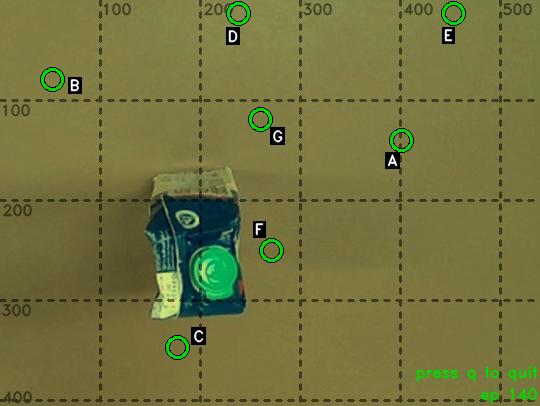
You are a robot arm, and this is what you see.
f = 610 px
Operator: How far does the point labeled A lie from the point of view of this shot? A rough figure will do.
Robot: roughly 24 in
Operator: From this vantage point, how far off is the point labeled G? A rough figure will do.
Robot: roughly 23 in
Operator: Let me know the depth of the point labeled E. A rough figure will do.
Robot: roughly 23 in
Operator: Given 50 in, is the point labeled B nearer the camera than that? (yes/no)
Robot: yes
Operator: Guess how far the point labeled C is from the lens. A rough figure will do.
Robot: roughly 25 in
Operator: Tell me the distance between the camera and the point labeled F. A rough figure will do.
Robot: roughly 24 in
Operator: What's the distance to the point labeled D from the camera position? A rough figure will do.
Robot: roughly 22 in
